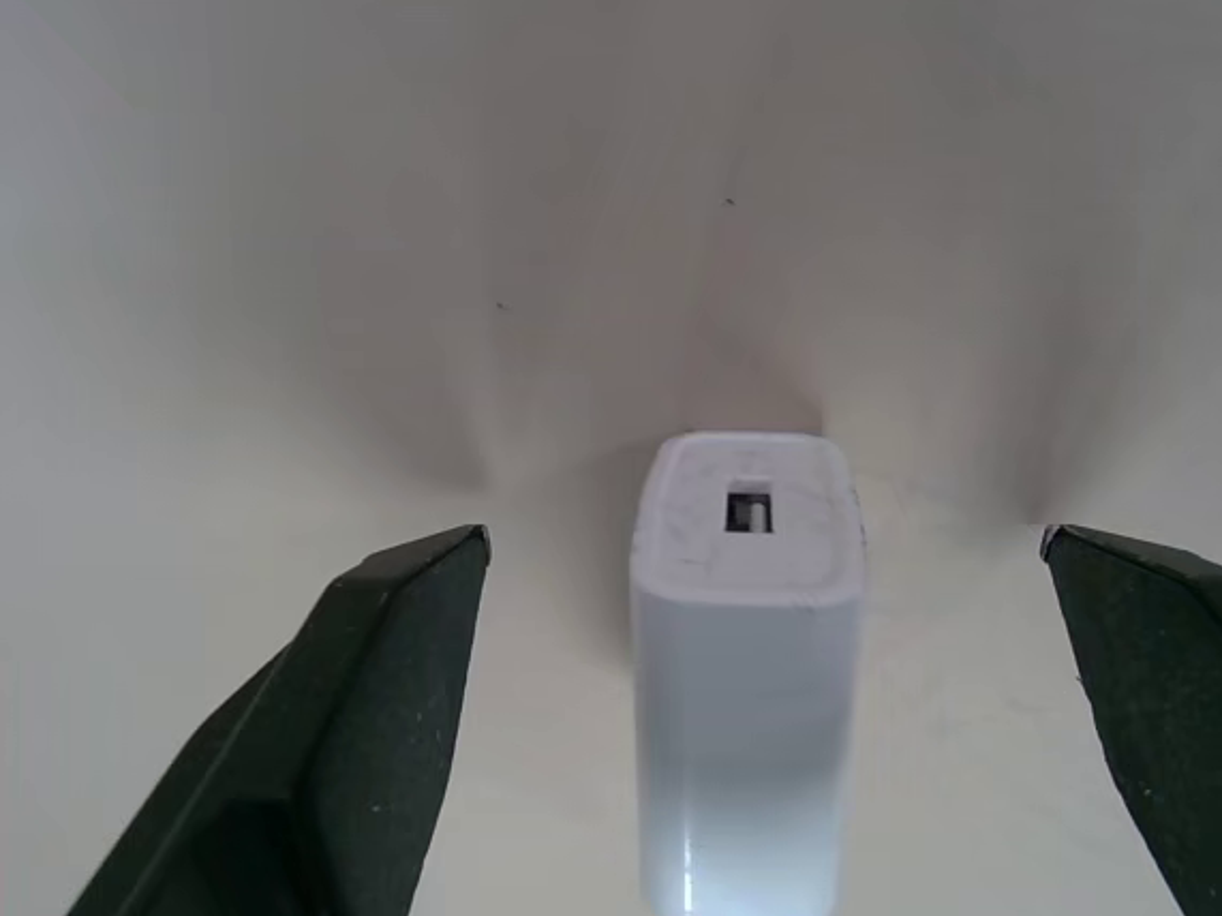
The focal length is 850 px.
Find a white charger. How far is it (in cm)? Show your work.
Location: (745, 683)
Endpoints: (636, 685), (854, 685)
Span in pixels = 854 - 636 = 218 px
Actual span ≈ 2.2 cm
Depth = focal length · actual span / span in pixels = 850 · 2.2 / 218 = 8.6 cm
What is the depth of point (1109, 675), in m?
0.09
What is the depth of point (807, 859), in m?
0.09
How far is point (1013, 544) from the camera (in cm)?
11.1
